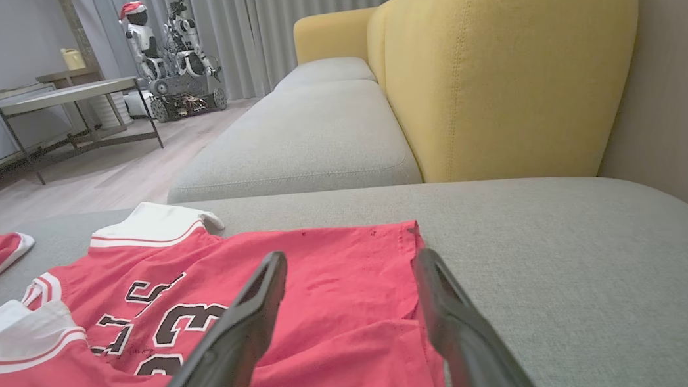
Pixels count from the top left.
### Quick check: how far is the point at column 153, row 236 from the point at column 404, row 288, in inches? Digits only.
12.3

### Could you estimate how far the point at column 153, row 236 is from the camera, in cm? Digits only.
39.3

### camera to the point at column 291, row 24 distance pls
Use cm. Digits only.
356.3

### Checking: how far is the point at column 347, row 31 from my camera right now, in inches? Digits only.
107.6

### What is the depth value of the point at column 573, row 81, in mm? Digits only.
528

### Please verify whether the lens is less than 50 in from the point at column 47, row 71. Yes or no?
No.

